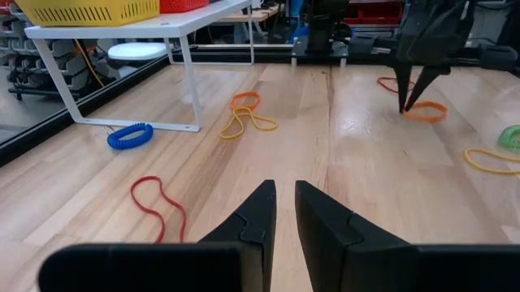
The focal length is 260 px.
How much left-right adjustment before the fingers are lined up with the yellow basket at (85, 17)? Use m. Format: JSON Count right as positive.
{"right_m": -0.21}
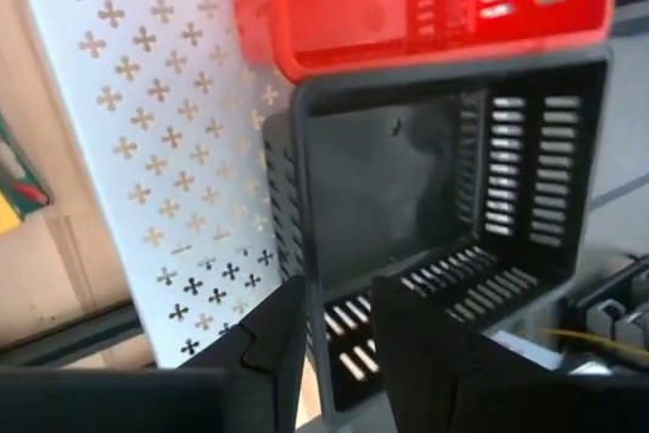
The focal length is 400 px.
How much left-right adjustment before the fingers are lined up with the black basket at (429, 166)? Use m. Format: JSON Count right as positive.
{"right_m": 0.05}
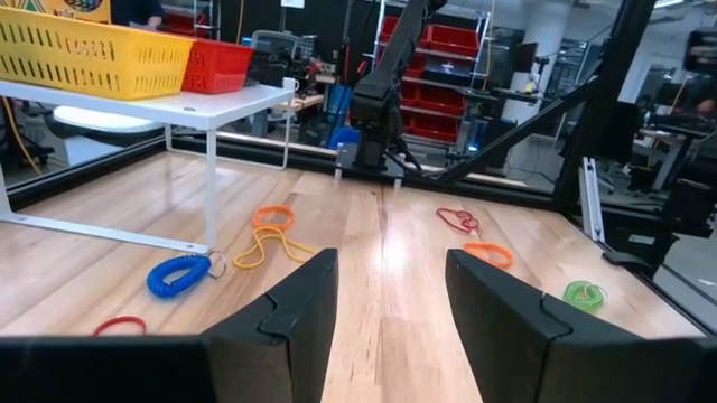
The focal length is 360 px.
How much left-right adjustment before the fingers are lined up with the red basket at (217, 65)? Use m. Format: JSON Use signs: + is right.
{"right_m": -0.17}
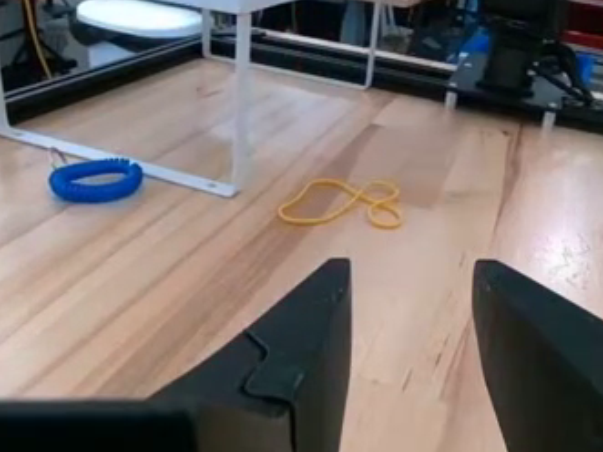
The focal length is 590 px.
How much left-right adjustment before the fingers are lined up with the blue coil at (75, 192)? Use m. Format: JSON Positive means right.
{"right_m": -0.19}
